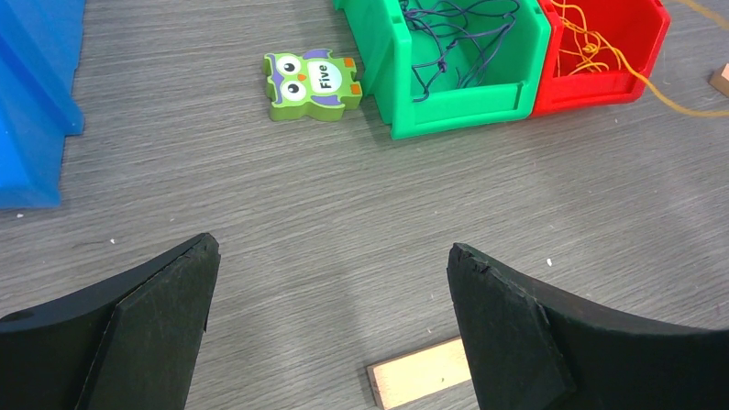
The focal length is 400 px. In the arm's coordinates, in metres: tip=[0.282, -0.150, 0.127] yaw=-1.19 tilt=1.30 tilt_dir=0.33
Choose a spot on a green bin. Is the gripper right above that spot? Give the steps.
Green bin: pixel (498, 101)
Where the gripper would land: (299, 303)
Offset right in the picture ≈ 0.138 m
Offset up in the picture ≈ 0.145 m
Picture right, in the arm's axes = (cos(yaw), sin(yaw)) = (cos(-1.19), sin(-1.19)) = (0.372, -0.928)
Picture up, in the arm's axes = (-sin(yaw), cos(yaw)) = (0.928, 0.372)
Move = offset right * picture right + offset up * picture up = 0.138 * (0.372, -0.928) + 0.145 * (0.928, 0.372) = (0.186, -0.074) m
Target = tip + move = (0.282, -0.150) + (0.186, -0.074) = (0.468, -0.224) m
Length of the move = sqrt(0.186^2 + (-0.074)^2) = 0.200 m
Lined up (within 0.02 m)? 0.200 >= 0.02, so no
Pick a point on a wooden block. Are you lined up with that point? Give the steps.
Wooden block: pixel (419, 373)
Where the gripper would land: (299, 303)
Offset right in the picture ≈ 0.072 m
Offset up in the picture ≈ -0.041 m
Picture right, in the arm's axes = (cos(yaw), sin(yaw)) = (cos(-1.19), sin(-1.19)) = (0.372, -0.928)
Picture up, in the arm's axes = (-sin(yaw), cos(yaw)) = (0.928, 0.372)
Move = offset right * picture right + offset up * picture up = 0.072 * (0.372, -0.928) + (-0.041) * (0.928, 0.372) = (-0.011, -0.082) m
Target = tip + move = (0.282, -0.150) + (-0.011, -0.082) = (0.271, -0.232) m
Length of the move = sqrt((-0.011)^2 + (-0.082)^2) = 0.083 m
Lined up (within 0.02 m)? 0.083 >= 0.02, so no
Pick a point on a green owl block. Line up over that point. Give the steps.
Green owl block: pixel (314, 89)
Where the gripper would land: (299, 303)
Offset right in the picture ≈ 0.002 m
Offset up in the picture ≈ 0.150 m
Picture right, in the arm's axes = (cos(yaw), sin(yaw)) = (cos(-1.19), sin(-1.19)) = (0.372, -0.928)
Picture up, in the arm's axes = (-sin(yaw), cos(yaw)) = (0.928, 0.372)
Move = offset right * picture right + offset up * picture up = 0.002 * (0.372, -0.928) + 0.150 * (0.928, 0.372) = (0.140, 0.054) m
Target = tip + move = (0.282, -0.150) + (0.140, 0.054) = (0.422, -0.096) m
Length of the move = sqrt(0.140^2 + 0.054^2) = 0.150 m
Lined up to begin with (within 0.02 m)? 0.150 >= 0.02, so no
